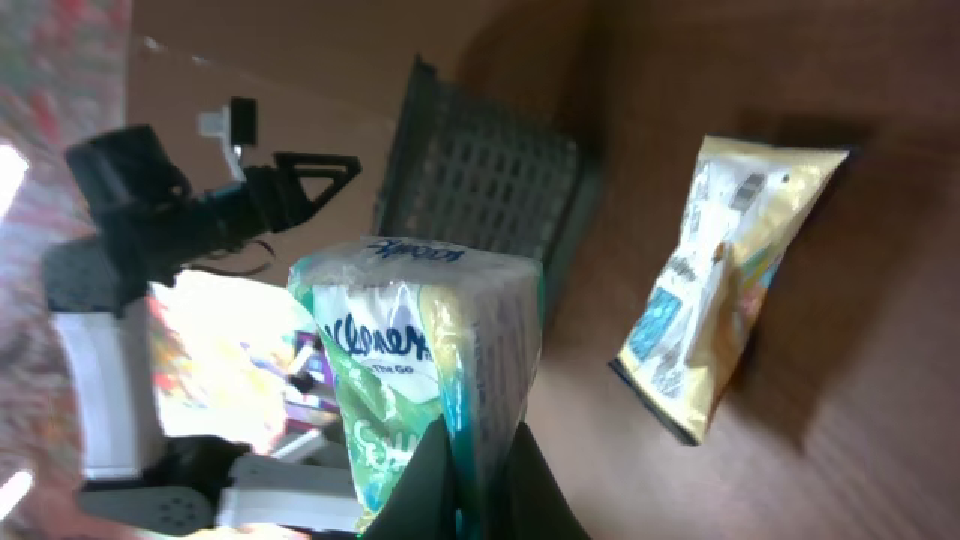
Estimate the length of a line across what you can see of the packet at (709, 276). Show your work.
Actual span ≈ 20.8 cm
Edge pixels: (645, 404), (775, 147)
Span in the image = sqrt((775 - 645)^2 + (404 - 147)^2) = 288 px
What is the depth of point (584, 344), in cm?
61.1
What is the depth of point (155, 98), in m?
1.079
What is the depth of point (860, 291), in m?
0.288
